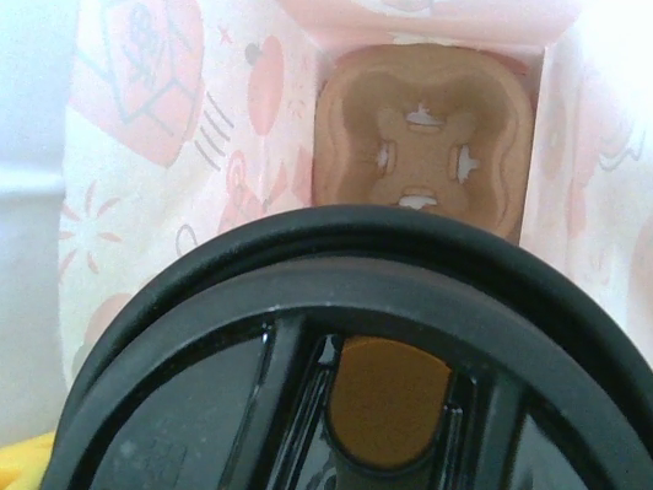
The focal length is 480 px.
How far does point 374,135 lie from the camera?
261 millimetres

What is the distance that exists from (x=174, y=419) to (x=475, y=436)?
0.124 ft

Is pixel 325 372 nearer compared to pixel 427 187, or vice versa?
pixel 325 372

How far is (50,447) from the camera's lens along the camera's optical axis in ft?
0.25

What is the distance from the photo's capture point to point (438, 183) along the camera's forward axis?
0.26 metres

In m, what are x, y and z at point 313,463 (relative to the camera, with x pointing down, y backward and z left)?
(0.028, -0.061, 0.002)

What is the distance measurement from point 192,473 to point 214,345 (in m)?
0.02

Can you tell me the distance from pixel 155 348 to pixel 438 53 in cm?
21.9

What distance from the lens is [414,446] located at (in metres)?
0.06

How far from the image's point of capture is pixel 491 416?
0.06 metres

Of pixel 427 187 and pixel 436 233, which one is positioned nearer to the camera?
pixel 436 233

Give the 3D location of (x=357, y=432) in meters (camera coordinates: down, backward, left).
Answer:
(0.024, -0.061, -0.004)

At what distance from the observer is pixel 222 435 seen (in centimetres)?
6.0

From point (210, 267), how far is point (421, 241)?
3.1 cm

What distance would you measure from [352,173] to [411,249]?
0.20 m

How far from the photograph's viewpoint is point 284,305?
0.196 ft

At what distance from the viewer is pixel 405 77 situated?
0.802 feet

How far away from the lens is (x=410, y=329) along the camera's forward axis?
58mm

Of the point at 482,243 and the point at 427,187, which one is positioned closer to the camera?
the point at 482,243

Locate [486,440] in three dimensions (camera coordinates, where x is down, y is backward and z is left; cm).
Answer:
(2.3, -5.5, -1.9)

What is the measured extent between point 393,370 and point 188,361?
0.03 m
